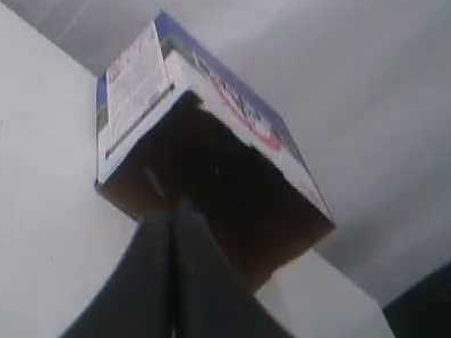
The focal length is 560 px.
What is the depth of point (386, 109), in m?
0.878
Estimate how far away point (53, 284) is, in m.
0.420
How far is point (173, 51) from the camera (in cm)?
58.6
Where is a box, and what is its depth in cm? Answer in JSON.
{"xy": [200, 151], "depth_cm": 54.2}
